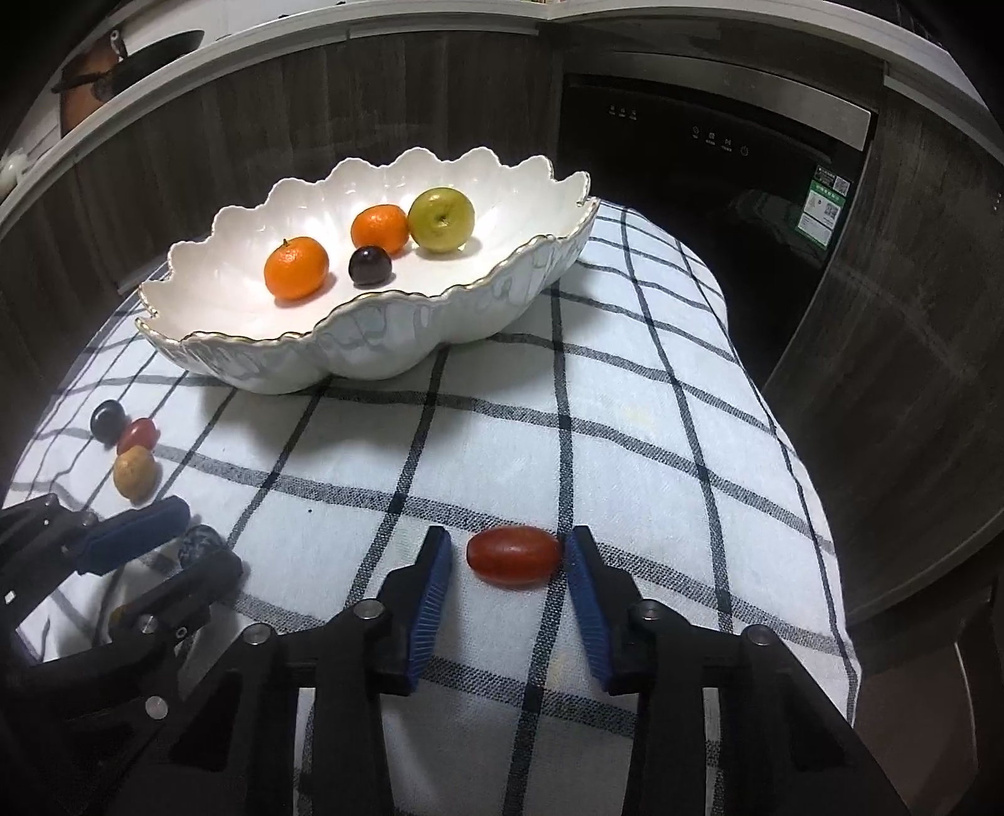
the oblong red fruit located at (507,556) length: 29 mm
the oblong red fruit located at (507,556)/the checked cloth closer to camera: the oblong red fruit
true width of the oblong red fruit located at (507,556): 19 mm
